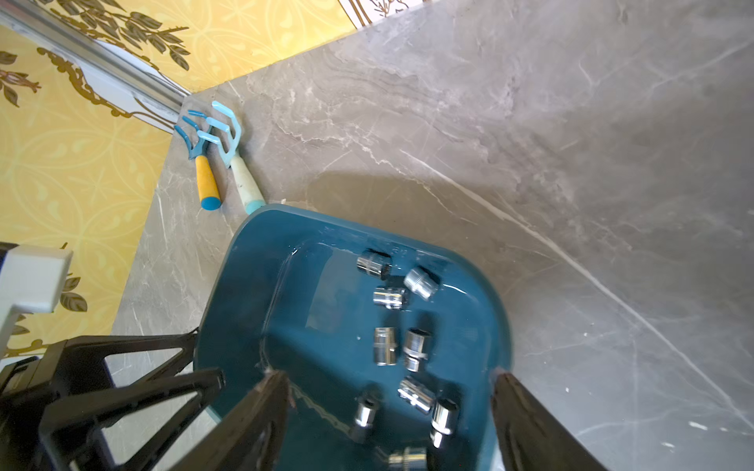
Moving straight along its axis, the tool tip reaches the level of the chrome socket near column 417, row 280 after 11.3 centimetres.
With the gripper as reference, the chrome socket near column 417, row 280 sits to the right.
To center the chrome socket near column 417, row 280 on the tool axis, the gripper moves 2.7 centimetres to the right and 3.6 centimetres down.
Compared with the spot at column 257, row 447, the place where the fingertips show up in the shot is higher.
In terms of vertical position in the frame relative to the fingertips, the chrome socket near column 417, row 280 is further up.
